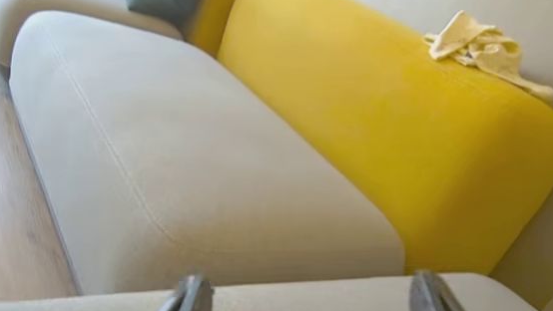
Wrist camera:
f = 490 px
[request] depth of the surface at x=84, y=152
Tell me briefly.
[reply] Close to 0.910 m.
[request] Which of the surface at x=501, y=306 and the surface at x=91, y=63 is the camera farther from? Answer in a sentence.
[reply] The more distant is the surface at x=91, y=63.
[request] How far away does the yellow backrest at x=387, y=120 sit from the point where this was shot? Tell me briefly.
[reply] 1.046 m from the camera.
